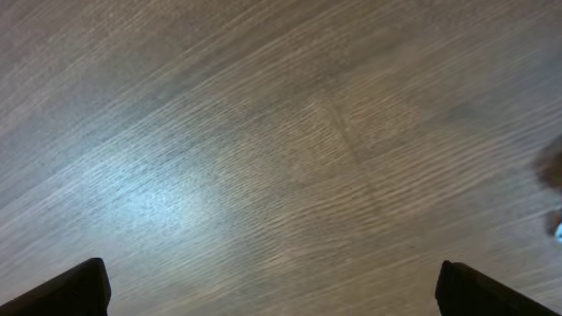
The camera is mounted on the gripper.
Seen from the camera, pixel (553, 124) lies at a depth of 8 inches.
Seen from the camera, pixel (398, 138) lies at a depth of 9 inches.
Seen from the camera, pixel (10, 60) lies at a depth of 11 inches.
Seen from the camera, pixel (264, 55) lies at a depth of 9 inches.
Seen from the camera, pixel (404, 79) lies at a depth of 8 inches.
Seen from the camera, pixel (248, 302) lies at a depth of 10 inches.
